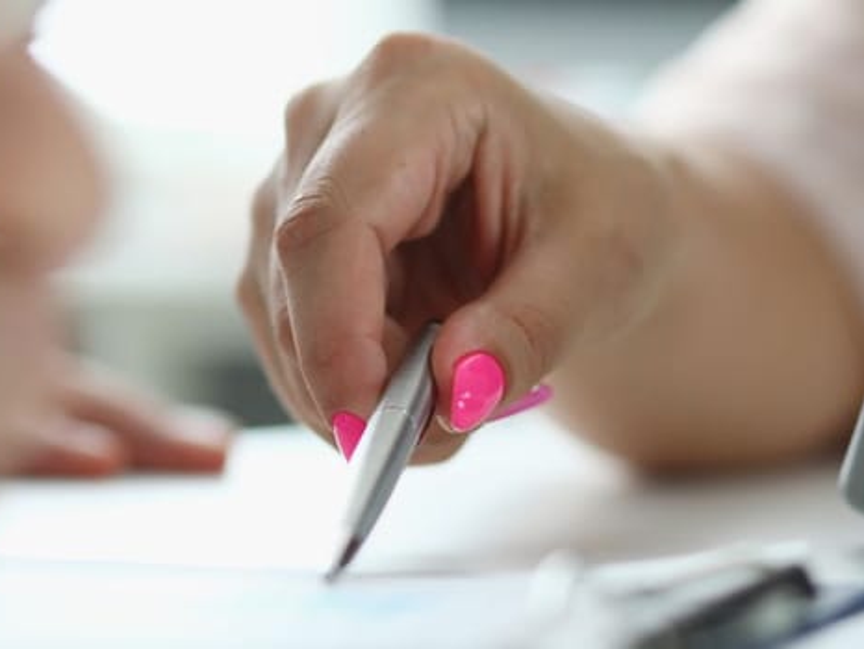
Looking at the silver pen at (388, 445), how wide is it? (in cm) Number only. Answer: 1.2
